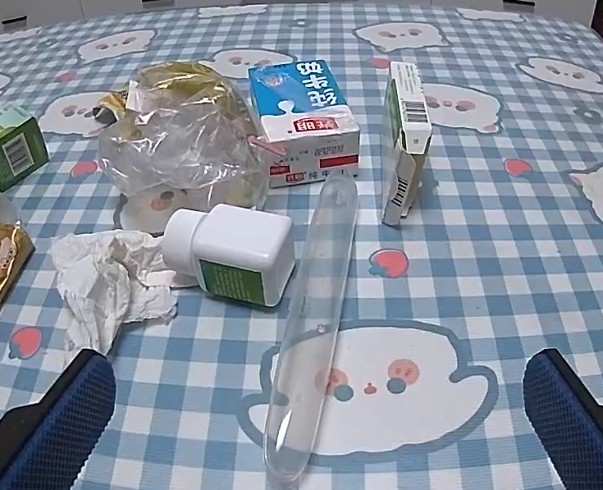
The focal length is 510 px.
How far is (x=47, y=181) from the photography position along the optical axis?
1.219ft

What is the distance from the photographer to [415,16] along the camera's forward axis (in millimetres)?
572

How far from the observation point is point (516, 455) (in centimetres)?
21.4

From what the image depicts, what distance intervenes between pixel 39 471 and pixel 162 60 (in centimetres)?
50.7

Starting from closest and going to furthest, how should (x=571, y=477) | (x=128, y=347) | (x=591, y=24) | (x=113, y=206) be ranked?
(x=571, y=477)
(x=128, y=347)
(x=113, y=206)
(x=591, y=24)

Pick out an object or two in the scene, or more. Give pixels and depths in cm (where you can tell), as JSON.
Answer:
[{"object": "white pill bottle", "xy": [235, 253], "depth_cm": 26.2}, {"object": "blue milk carton", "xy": [304, 121], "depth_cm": 33.9}, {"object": "white-green box", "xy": [407, 137], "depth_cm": 29.4}, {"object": "clear plastic tube", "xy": [312, 330]}]

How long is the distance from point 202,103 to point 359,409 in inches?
7.82

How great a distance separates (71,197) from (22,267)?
0.073m

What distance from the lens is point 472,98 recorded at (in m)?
0.434

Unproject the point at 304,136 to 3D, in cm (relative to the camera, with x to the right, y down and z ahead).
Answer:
(0.2, -7.1, 32.7)

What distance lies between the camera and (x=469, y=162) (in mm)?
367

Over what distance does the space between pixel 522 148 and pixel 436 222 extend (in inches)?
4.86

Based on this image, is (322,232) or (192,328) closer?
(192,328)

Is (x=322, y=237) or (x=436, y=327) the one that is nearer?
(x=436, y=327)

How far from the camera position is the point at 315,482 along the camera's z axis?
0.214m

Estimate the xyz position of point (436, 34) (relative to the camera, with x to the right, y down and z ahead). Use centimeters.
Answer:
(15.4, -24.2, 53.4)

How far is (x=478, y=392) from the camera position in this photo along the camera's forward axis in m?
0.240

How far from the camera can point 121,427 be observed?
0.767ft
